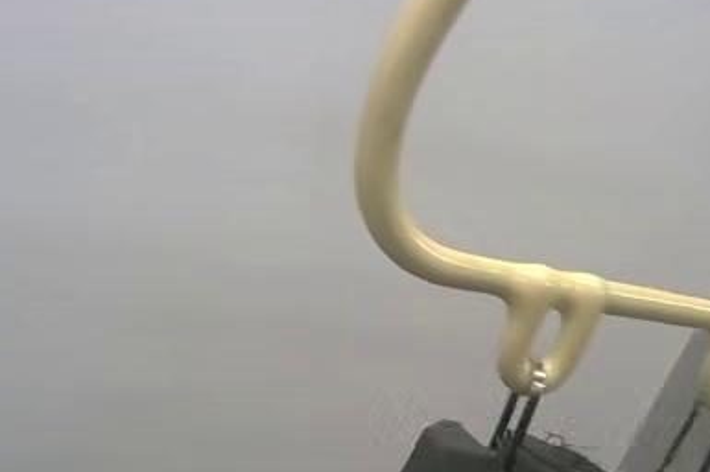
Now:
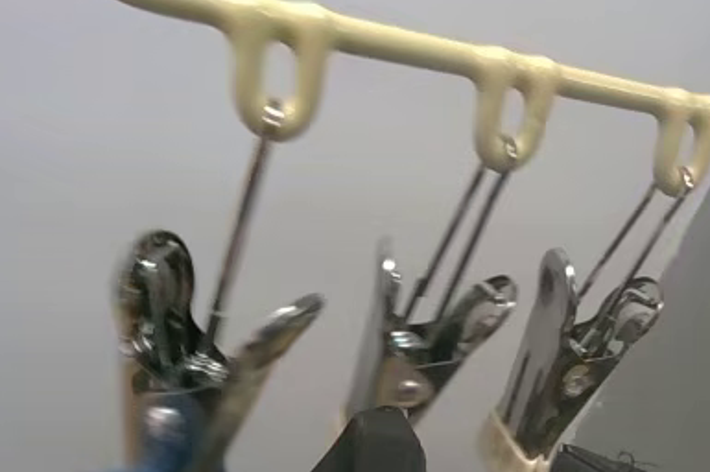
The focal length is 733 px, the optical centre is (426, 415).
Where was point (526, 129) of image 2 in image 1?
moved
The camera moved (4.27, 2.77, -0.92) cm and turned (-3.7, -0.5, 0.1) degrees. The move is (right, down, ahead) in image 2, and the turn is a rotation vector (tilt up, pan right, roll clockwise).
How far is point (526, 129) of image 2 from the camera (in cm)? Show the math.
In image 1: it moved, so can't triangulate
Depth by eye ≈ 18.3 cm
